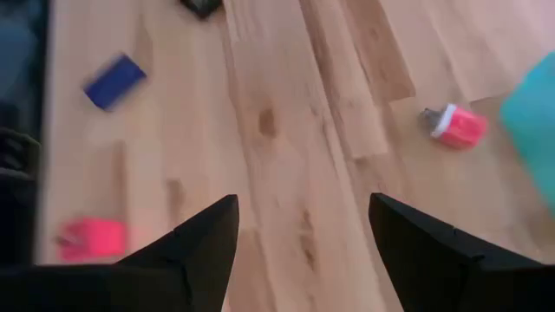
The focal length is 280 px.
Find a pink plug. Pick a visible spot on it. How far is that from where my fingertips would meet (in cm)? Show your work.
Where the fingertips would meet: at (310, 203), depth ≈ 10.9 cm
Pink plug: at (460, 126), depth ≈ 23.7 cm
Ahead = object depth − fingertip depth = 23.7 − 10.9 = 12.8 cm
Right of the fingertips ≈ 13.9 cm
Down from the fingertips ≈ -4.3 cm
Total distance = √(ahead² + right² + down²) = √(12.8² + 13.9² + (-4.3)²) = 19.4 cm
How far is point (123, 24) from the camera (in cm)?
34.6
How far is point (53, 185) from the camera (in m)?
0.297
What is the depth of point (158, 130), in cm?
30.1
